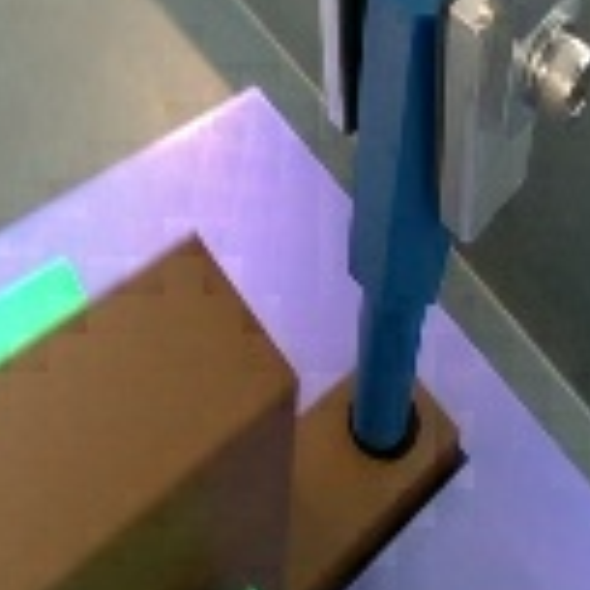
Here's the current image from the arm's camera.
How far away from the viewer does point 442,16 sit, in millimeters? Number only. 119
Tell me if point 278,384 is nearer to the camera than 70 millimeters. no
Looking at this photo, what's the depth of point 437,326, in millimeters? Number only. 229
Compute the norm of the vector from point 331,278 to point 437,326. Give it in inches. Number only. 1.4
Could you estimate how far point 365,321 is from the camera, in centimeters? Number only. 17.6
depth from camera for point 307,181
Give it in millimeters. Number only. 257
